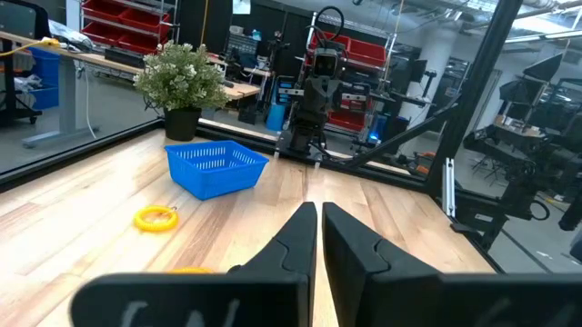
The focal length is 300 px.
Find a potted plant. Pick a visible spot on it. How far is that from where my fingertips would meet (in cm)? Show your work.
Where the fingertips would meet: at (320, 217), depth ≈ 11.0 cm
Potted plant: at (178, 81), depth ≈ 61.4 cm
Forward = object depth − fingertip depth = 61.4 − 11.0 = 50.4 cm
Right of the fingertips ≈ -25.0 cm
Down from the fingertips ≈ -19.7 cm
Total distance = √(forward² + right² + down²) = √(50.4² + (-25.0)² + (-19.7)²) = 59.6 cm
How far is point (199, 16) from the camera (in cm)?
451.7
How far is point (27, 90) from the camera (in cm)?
257.7
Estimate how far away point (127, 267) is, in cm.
31.4
